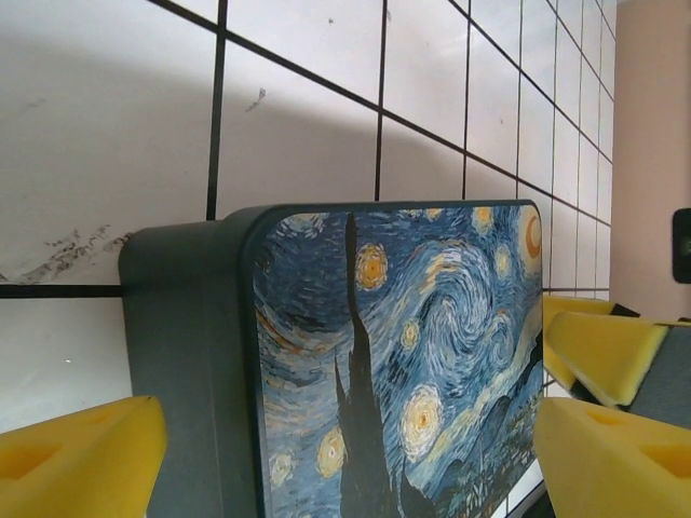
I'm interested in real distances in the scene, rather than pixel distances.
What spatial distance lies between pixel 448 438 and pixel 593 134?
587 millimetres

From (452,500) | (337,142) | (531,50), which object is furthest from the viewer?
(531,50)

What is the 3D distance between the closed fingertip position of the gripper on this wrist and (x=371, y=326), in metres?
0.026

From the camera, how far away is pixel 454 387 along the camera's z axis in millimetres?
145

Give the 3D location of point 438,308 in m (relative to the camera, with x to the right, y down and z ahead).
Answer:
(0.031, 0.015, 0.138)

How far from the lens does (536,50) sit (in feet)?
1.365

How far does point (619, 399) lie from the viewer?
0.158 m

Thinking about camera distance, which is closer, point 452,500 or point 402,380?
point 402,380

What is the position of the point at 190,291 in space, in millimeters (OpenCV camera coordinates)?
(-36, 7, 100)

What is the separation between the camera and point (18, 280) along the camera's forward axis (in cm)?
11.7

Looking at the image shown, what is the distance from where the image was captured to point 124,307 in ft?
0.446

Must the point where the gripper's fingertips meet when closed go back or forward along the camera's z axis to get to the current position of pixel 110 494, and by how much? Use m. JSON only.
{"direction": "back", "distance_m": 0.019}

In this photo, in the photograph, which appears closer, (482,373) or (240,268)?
(240,268)

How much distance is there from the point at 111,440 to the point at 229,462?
27 mm

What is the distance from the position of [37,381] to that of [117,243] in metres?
0.045

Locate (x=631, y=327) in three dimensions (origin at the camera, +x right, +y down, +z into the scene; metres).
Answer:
(0.110, 0.025, 0.161)

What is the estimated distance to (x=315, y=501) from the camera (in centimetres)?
9.9

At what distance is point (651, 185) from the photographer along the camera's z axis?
2.209 ft

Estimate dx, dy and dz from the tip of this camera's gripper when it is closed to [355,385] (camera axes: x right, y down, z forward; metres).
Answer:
(0.002, -0.003, 0.014)

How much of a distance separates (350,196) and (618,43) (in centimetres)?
75.5

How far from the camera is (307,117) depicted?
0.644ft

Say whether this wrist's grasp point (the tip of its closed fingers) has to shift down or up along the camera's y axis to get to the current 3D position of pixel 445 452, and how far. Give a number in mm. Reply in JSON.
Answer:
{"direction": "down", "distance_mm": 30}

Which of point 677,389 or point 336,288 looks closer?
point 336,288

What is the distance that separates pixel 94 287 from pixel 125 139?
4.8 cm

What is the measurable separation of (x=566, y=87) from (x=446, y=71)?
11.17 inches

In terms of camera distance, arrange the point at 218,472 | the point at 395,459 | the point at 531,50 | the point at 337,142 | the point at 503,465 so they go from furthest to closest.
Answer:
the point at 531,50 → the point at 337,142 → the point at 503,465 → the point at 395,459 → the point at 218,472

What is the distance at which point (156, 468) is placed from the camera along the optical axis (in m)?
0.092
